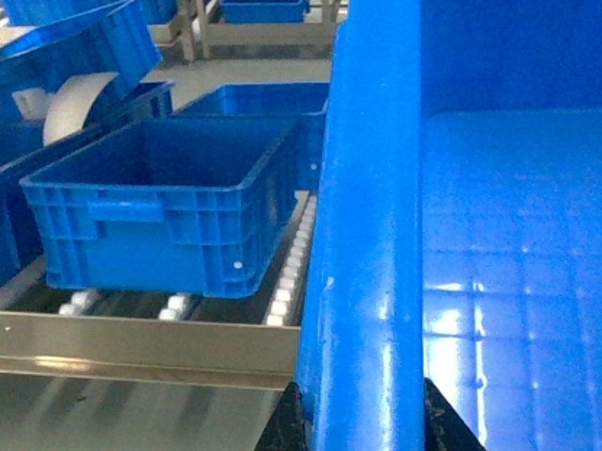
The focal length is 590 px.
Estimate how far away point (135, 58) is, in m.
1.190
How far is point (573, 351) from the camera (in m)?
0.242
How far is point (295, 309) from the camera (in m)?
0.847
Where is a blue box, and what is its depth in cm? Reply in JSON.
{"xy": [161, 212], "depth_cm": 73.0}
